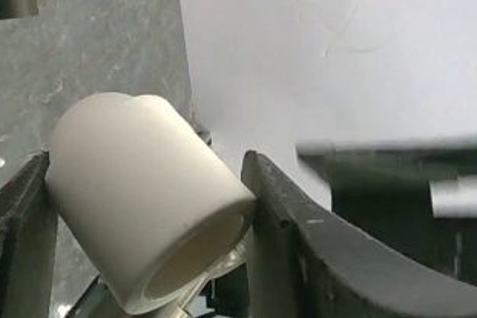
What's the distance from my viewpoint to the white fitting at <149, 203> (cm)? No need to be exact. Say it as you would aloud.
Answer:
eleven centimetres
Planning a pinch grasp on the white fitting at <149, 203>: how wide is it (cm)? No need to be exact. Say it as you would aloud.
Answer:
three centimetres
What's the end-to-end length of the white fitting at <149, 203> (cm)? No need to be exact. Say it as you would aloud.
Answer:
five centimetres
